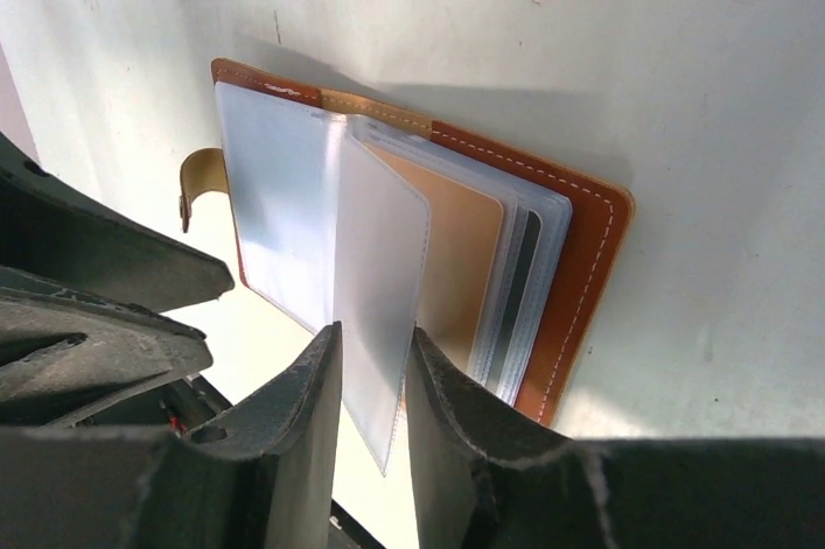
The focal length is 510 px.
(1) Determine whether the tan-orange credit card at (x=462, y=268) lies to the left or right of the gripper fingers in image coordinates.
Solution: Right.
(2) Which side of the dark-striped card at (x=515, y=288) are the gripper jaws on in the image, right or left?
Solution: Left.
